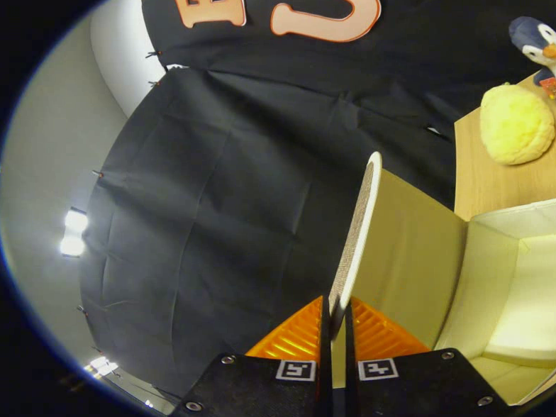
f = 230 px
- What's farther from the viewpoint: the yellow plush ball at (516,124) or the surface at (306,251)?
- the surface at (306,251)
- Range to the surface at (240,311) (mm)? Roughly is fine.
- 764mm
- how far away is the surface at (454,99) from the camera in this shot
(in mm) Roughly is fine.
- 565mm
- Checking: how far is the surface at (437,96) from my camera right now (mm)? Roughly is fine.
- 600mm
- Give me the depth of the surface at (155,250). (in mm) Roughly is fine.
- 814mm
